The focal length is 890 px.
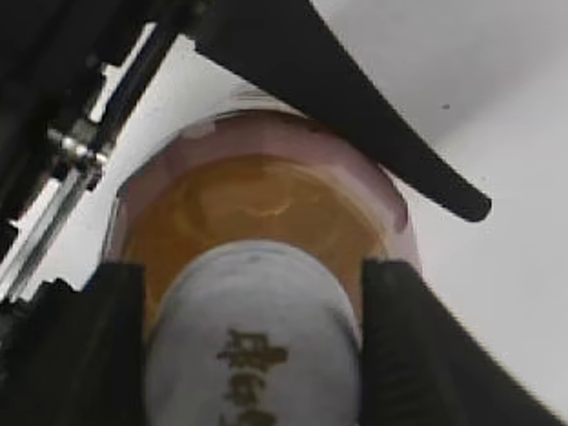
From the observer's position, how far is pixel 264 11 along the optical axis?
15.8 cm

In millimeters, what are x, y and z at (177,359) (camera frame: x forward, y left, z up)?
(112, 13, -18)

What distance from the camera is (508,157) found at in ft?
1.082

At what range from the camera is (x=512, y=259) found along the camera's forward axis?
0.337 m

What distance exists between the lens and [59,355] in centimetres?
9.3

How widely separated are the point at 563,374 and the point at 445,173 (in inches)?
7.78

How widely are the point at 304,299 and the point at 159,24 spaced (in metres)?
0.074

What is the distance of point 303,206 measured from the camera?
15.0 cm

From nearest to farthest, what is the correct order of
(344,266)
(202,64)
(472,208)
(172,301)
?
1. (172,301)
2. (344,266)
3. (472,208)
4. (202,64)

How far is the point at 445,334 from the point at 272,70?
0.076m

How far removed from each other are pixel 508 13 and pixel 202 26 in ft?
0.626

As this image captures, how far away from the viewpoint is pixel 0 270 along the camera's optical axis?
0.180m

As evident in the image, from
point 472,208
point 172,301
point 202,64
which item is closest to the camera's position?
point 172,301

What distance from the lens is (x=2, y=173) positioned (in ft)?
0.456

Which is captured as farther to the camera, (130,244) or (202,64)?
(202,64)

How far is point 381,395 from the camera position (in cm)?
10.4

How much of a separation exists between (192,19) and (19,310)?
6.7 centimetres

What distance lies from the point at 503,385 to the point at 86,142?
0.275 ft

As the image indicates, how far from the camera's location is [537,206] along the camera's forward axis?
0.333 meters

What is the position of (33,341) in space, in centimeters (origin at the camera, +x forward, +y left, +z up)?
(17.4, 4.8, -2.5)

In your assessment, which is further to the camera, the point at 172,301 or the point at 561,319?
the point at 561,319

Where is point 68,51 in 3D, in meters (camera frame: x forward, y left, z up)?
(0.146, 0.036, 0.027)

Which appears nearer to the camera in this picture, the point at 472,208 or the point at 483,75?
the point at 472,208
